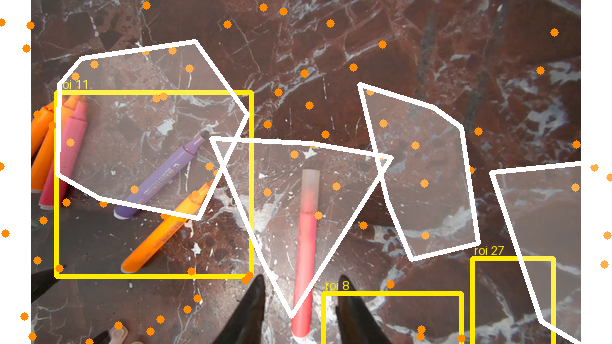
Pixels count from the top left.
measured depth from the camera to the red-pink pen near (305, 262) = 0.162 meters.
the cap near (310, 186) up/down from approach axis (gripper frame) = Up 0.004 meters.
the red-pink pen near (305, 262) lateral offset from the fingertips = Right 0.007 meters.
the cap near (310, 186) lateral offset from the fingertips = Right 0.012 meters.
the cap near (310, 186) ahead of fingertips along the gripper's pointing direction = 0.083 meters.
